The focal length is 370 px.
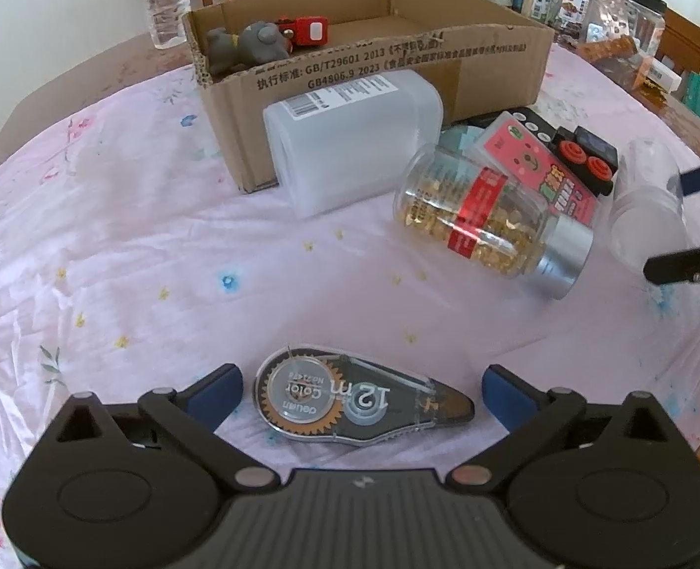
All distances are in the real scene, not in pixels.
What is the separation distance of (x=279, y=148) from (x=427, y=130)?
7.4cm

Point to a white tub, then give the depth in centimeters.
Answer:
(353, 141), 16.3 centimeters

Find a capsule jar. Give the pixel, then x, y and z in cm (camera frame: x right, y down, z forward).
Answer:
(492, 230), at (6.0, -2.3, 14.8)

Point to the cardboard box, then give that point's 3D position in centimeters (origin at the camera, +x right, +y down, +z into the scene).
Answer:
(368, 72), at (0.9, -11.6, 17.8)

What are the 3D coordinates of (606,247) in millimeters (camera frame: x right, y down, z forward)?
(156, -23, 185)

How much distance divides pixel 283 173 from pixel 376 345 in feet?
0.326

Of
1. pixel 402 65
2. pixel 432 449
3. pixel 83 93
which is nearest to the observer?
pixel 432 449

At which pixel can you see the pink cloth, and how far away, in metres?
(120, 245), 0.190 metres

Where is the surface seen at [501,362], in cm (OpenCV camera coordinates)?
(6.7, 3.5, 15.2)

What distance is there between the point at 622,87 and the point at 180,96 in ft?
1.674

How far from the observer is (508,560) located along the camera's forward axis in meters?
0.037

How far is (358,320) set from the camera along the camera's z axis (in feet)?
0.544

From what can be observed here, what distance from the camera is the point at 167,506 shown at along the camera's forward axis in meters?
0.048

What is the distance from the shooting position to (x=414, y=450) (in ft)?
0.441

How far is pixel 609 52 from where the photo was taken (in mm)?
312

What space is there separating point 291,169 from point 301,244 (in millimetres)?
41

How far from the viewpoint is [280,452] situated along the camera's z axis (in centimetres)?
13.5

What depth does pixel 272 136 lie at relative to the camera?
169 millimetres

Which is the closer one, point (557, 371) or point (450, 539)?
point (450, 539)

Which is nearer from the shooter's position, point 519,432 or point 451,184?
point 519,432

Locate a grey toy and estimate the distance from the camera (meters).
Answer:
[249, 44], 0.250 meters

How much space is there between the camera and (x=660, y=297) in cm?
16.5
